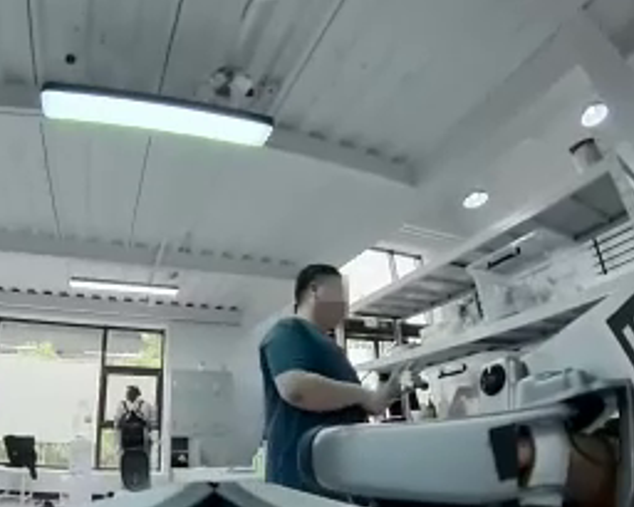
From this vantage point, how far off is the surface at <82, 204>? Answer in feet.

9.1 ft

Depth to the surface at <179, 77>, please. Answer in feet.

6.3 ft

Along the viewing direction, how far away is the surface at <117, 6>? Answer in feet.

4.8 ft

